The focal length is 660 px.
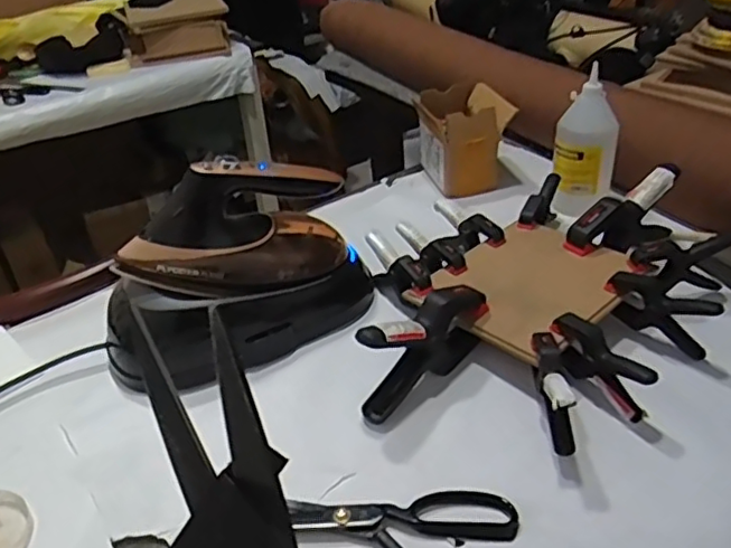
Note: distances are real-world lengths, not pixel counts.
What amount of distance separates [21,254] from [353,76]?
47.90 inches

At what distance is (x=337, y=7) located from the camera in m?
1.566

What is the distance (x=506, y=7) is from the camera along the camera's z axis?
1.387 meters

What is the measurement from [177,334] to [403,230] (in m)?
0.295

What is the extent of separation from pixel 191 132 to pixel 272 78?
367mm

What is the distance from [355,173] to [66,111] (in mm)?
1247

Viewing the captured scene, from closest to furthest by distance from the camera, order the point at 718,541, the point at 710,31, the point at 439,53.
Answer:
the point at 718,541
the point at 710,31
the point at 439,53

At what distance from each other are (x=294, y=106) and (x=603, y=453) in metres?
1.716

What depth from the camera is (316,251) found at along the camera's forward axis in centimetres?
75.2

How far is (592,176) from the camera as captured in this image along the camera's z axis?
0.879 m

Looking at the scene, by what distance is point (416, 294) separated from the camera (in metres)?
0.722

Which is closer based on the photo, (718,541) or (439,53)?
(718,541)

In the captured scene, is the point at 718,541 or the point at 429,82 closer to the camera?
the point at 718,541

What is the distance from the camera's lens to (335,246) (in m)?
0.770

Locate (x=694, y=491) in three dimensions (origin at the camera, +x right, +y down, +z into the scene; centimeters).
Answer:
(27.1, 17.9, 55.0)

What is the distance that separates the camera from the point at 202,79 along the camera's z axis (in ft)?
5.638

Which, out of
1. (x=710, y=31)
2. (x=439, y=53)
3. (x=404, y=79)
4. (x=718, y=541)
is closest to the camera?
(x=718, y=541)

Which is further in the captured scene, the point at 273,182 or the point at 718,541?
the point at 273,182

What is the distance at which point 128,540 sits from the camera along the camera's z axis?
54.1 centimetres

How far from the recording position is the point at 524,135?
1090 millimetres

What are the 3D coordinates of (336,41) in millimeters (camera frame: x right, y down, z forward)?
(-73, -576, 1632)

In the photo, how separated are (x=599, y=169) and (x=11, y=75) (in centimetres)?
156.1

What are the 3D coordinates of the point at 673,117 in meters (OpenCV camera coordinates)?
(0.433, -0.220, 0.940)
